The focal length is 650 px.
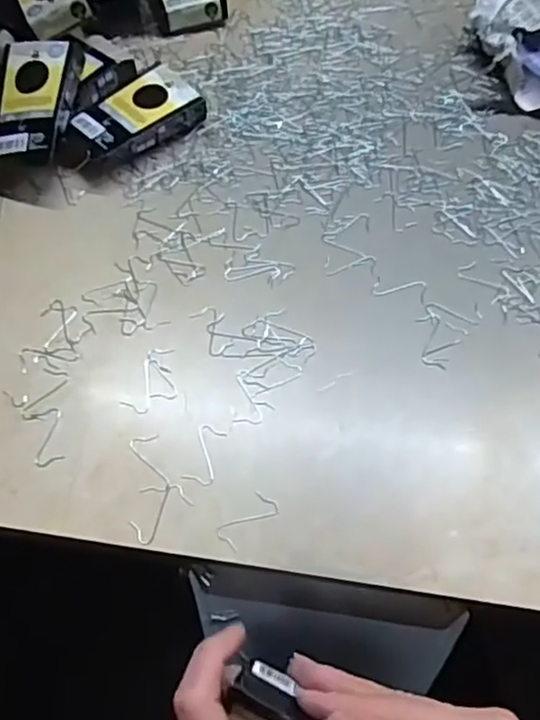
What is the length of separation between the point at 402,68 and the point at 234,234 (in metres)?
0.218

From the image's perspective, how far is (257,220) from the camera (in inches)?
18.01

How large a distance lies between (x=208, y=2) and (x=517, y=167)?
28.5cm

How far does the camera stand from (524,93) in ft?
1.670

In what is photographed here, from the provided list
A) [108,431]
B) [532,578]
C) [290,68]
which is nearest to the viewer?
[532,578]

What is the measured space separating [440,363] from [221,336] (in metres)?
0.137

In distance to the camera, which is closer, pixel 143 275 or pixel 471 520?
pixel 471 520

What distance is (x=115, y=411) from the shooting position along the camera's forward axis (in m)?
0.384

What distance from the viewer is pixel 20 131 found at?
45.1 centimetres

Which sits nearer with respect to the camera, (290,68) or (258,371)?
(258,371)

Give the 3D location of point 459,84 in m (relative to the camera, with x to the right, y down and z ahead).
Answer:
(0.152, -0.221, 0.529)

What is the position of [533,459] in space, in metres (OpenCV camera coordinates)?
(0.150, 0.057, 0.370)

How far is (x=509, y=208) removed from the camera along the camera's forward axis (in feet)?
1.522

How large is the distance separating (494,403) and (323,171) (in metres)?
0.210

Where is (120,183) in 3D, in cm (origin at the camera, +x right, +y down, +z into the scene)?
(-10.8, -12.7, 47.3)

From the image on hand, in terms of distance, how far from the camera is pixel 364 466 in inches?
14.61

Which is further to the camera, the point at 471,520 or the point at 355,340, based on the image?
the point at 355,340

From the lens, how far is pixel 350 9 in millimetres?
578

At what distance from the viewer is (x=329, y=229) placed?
45.5cm

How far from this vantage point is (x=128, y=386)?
1.286 ft

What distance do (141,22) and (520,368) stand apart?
1.393 ft

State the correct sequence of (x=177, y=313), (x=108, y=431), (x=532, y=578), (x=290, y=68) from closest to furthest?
1. (x=532, y=578)
2. (x=108, y=431)
3. (x=177, y=313)
4. (x=290, y=68)

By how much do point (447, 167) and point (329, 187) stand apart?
0.293 feet
